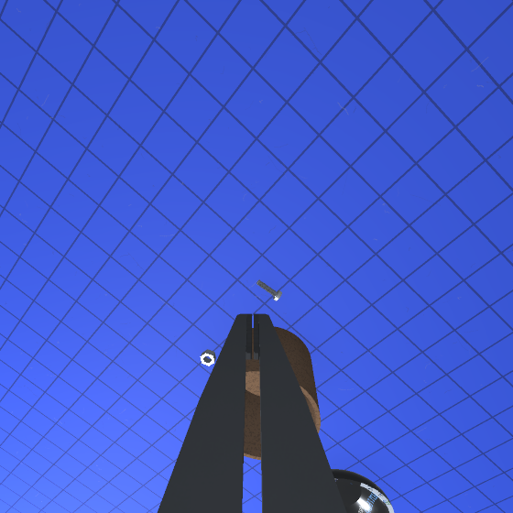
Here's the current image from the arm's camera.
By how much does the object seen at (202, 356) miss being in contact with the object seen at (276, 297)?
0.085 m

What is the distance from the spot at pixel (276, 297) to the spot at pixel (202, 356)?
0.098 m

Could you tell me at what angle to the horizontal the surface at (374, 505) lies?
37°

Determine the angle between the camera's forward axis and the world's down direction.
21°

